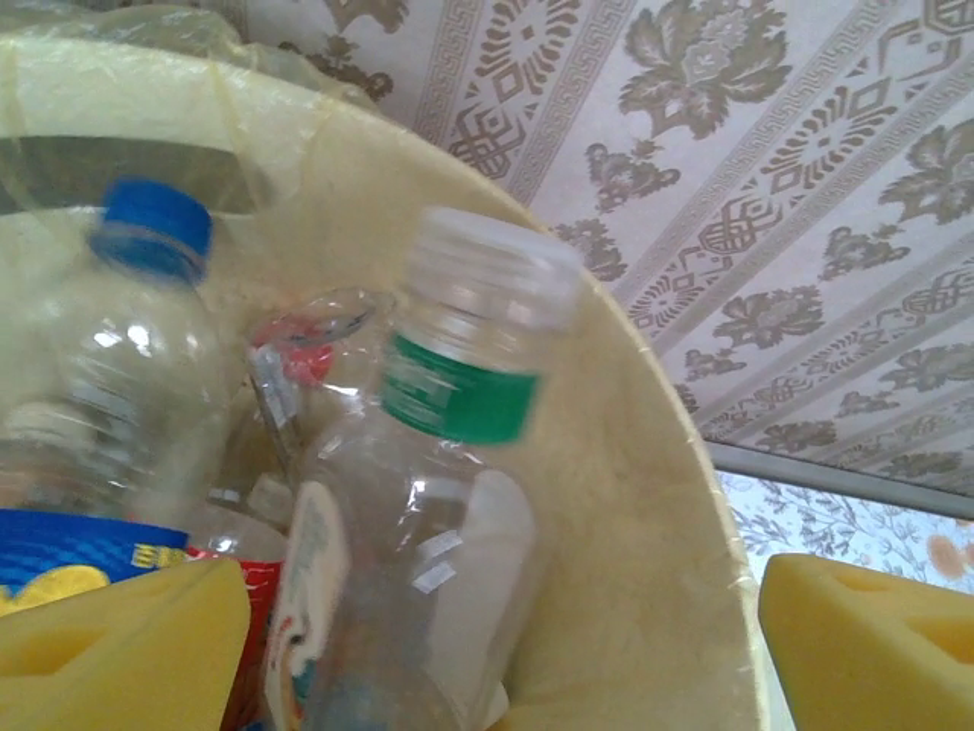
Q: Should the gripper head right in the camera's view if it wants to get sideways closer to the blue cap located at [154, 206]?
Options: yes | no
A: no
Q: Suppose the picture is rotated 180 degrees. Which side of the gripper would the blue cap located at [154, 206] then be on, left or right?
Options: right | left
A: right
Q: One statement says the blue-capped bottle located at [124, 320] is right of the image centre; another says it is left. Which should be accepted, the second or the first?
Options: the second | the first
A: the second
